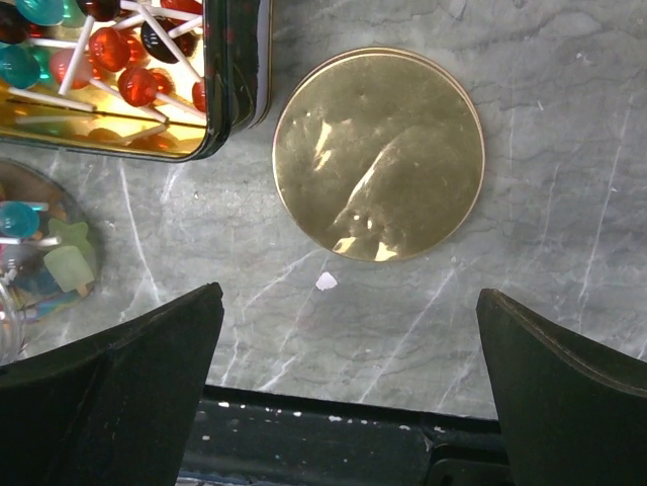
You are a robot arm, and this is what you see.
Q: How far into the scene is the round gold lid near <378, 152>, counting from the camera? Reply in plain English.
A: It's about 16.7 centimetres away.
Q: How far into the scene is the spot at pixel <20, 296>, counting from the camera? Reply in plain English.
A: It's about 20.2 centimetres away.
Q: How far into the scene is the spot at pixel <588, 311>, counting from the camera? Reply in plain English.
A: It's about 19.1 centimetres away.
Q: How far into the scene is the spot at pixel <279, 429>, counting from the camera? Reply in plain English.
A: It's about 25.0 centimetres away.
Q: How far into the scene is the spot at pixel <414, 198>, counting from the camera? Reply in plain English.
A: It's about 17.2 centimetres away.
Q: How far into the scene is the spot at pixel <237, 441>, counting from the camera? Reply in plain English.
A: It's about 25.9 centimetres away.
